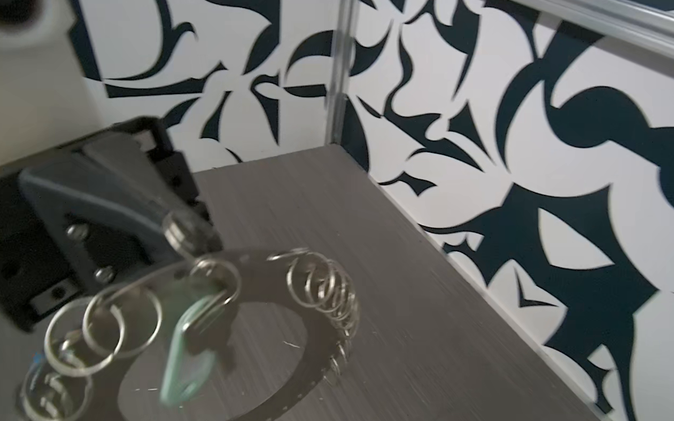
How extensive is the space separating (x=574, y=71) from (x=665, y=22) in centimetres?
10.7

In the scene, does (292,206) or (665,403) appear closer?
(665,403)

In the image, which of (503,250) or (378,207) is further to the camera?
(378,207)

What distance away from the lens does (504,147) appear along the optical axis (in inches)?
22.22

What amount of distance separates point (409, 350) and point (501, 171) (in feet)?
1.002

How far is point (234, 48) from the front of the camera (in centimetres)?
74.6

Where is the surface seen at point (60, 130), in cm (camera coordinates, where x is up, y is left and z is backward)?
(3.4, 12.8, -17.8)

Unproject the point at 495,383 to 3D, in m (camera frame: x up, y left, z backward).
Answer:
(-0.234, -0.228, -0.483)

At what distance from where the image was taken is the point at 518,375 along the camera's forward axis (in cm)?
49.7

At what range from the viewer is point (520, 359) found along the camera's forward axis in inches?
20.38

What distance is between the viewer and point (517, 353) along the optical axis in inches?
20.62

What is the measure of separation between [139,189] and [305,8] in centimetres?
73.0

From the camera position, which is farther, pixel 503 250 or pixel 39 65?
pixel 503 250

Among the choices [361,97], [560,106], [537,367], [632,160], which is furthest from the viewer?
[361,97]

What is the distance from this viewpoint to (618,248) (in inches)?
17.58

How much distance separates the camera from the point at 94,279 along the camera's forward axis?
0.167 m

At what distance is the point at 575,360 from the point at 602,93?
1.187ft

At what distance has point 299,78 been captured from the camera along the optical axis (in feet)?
2.794

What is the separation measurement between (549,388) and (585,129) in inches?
13.53

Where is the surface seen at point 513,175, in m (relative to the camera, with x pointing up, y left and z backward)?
(0.050, -0.280, -0.557)

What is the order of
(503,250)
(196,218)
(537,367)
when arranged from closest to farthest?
(196,218) < (537,367) < (503,250)

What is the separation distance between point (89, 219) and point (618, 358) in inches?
24.11

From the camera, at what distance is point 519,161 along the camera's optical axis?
1.784 feet
